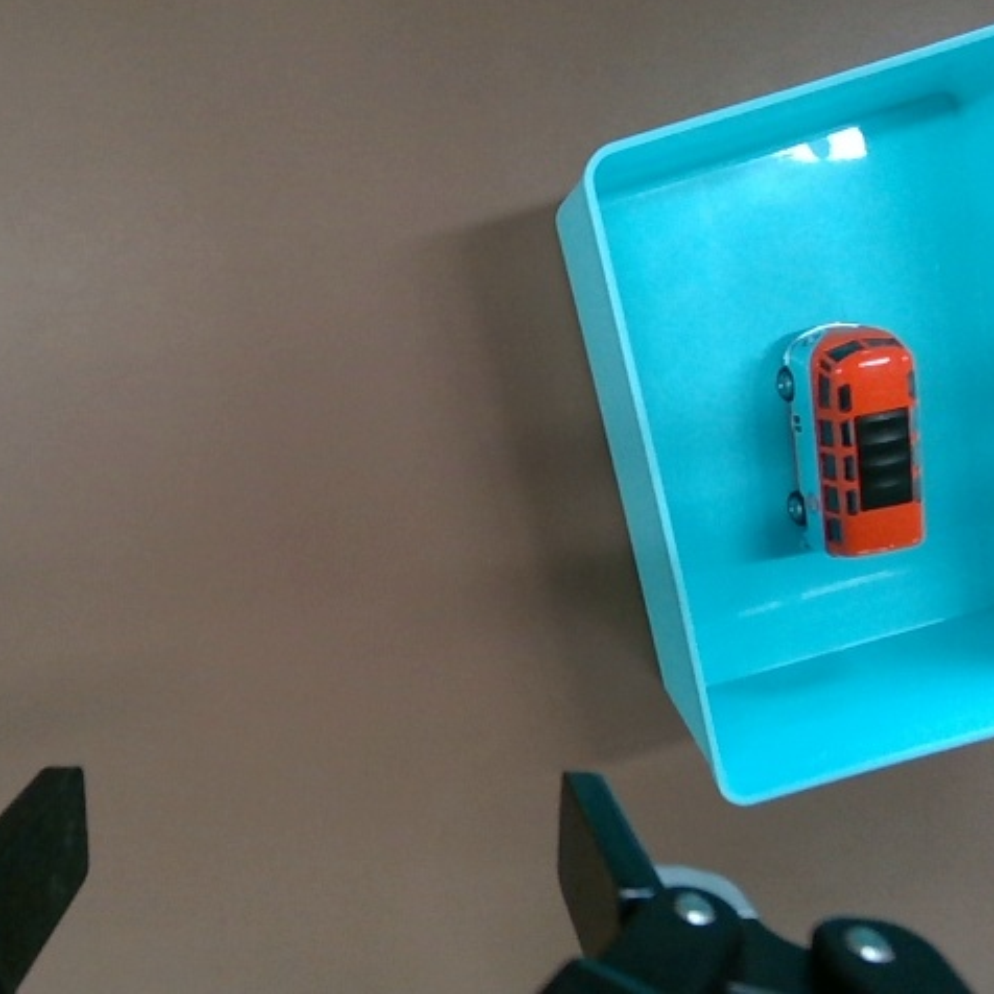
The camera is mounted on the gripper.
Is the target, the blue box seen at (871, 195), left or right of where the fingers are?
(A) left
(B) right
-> (B)
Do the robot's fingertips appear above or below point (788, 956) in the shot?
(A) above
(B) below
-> (A)
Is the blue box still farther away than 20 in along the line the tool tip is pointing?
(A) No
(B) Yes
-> (A)
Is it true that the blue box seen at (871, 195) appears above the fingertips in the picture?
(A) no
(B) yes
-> (B)
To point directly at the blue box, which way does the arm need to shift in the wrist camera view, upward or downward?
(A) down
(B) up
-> (B)
